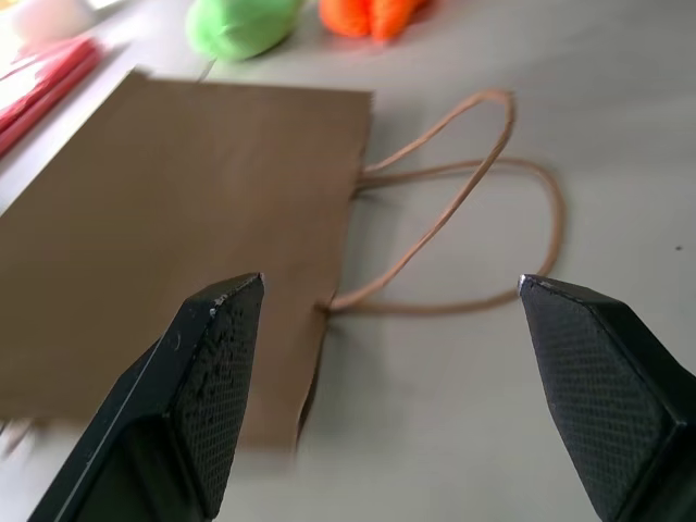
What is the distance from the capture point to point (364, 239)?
7.66 inches

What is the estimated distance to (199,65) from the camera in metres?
0.354

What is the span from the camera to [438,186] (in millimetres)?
196

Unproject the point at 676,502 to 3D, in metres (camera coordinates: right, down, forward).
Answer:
(0.045, 0.033, 0.057)

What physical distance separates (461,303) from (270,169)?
0.118m

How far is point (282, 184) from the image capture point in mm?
213

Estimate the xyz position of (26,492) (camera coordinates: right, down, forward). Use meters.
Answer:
(-0.129, 0.093, 0.171)

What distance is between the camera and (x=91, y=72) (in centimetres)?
42.2

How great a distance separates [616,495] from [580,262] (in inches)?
4.16

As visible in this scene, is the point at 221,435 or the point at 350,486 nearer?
the point at 221,435

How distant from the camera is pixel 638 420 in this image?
0.062 metres

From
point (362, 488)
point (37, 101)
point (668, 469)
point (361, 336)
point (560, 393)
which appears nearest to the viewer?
point (668, 469)

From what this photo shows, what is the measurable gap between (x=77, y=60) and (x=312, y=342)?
45.5cm

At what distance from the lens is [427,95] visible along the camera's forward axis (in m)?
0.240

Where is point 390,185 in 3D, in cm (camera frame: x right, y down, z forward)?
(2.1, -3.8, 20.8)

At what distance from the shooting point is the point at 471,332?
0.504 ft

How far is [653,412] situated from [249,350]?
0.230 ft

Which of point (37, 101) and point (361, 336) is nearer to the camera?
point (361, 336)

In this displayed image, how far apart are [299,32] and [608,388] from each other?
0.348 meters

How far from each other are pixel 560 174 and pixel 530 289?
0.103 meters

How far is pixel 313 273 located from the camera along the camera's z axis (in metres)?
0.187

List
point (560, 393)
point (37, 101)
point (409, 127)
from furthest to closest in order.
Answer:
1. point (37, 101)
2. point (409, 127)
3. point (560, 393)

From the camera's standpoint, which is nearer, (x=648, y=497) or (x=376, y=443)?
(x=648, y=497)
